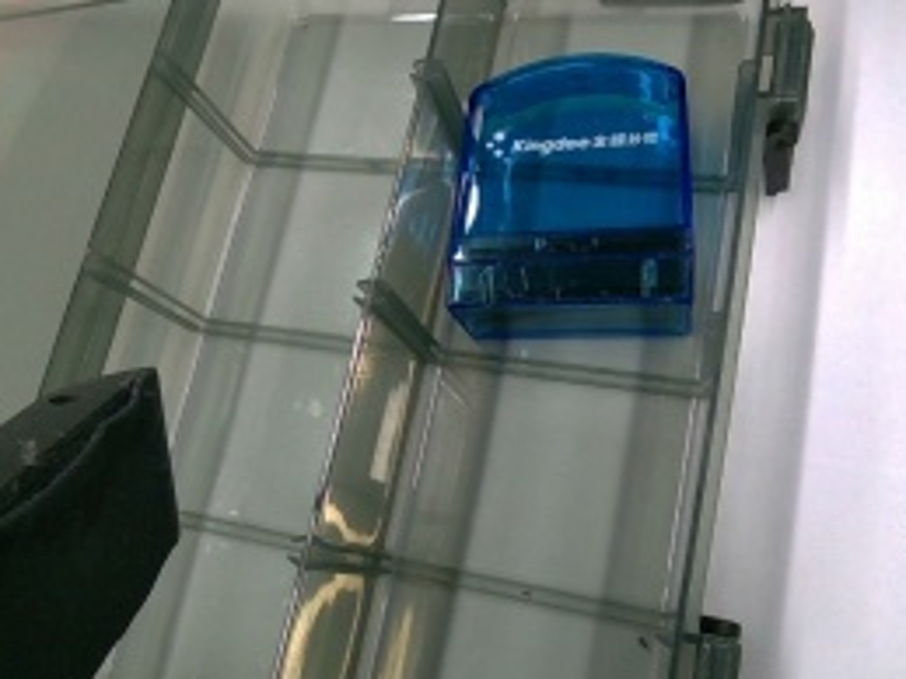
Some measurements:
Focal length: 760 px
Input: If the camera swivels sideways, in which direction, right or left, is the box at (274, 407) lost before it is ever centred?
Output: right
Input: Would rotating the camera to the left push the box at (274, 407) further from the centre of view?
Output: no
